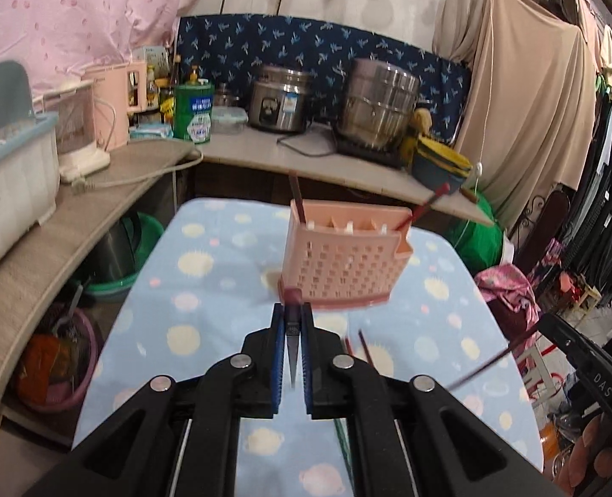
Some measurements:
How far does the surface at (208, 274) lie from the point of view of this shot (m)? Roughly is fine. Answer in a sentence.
The z-distance from the camera to the surface at (208, 274) is 0.40 m.

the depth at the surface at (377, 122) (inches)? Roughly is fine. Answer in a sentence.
Measured from the camera, the surface at (377, 122) is 32 in away.

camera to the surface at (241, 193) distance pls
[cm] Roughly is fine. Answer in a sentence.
From where the picture was taken, the surface at (241, 193) is about 88 cm away.

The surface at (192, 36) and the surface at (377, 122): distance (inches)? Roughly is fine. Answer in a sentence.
The direct distance between the surface at (192, 36) and the surface at (377, 122) works out to 38 in.

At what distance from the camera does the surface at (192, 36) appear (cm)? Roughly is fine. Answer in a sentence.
The surface at (192, 36) appears at a camera distance of 85 cm.

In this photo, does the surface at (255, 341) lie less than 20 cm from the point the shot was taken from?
yes

